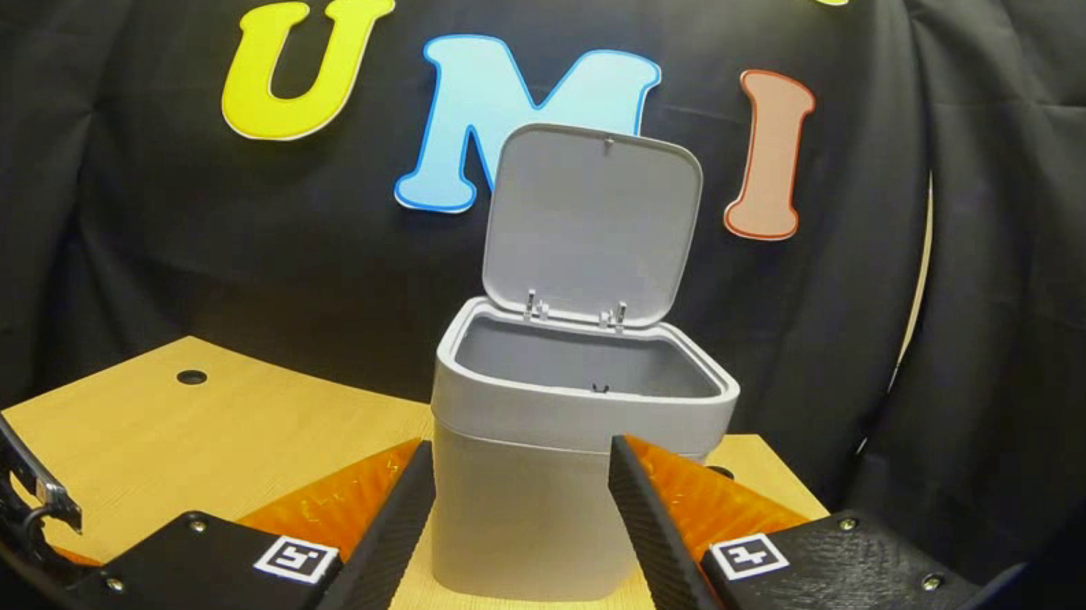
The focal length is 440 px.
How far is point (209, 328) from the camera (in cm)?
65.5
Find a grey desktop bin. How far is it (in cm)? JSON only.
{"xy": [568, 369], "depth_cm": 41.0}
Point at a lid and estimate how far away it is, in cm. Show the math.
Location: (593, 211)
Edges: (490, 211), (689, 241)
Span in the image = sqrt((689 - 490)^2 + (241 - 211)^2) = 201 px
Actual span ≈ 18.5 cm
Distance = focal length * actual span / span in the image = 440 * 18.5 / 201 = 40.5 cm
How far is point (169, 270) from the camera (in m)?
0.629
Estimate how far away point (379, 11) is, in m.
0.562
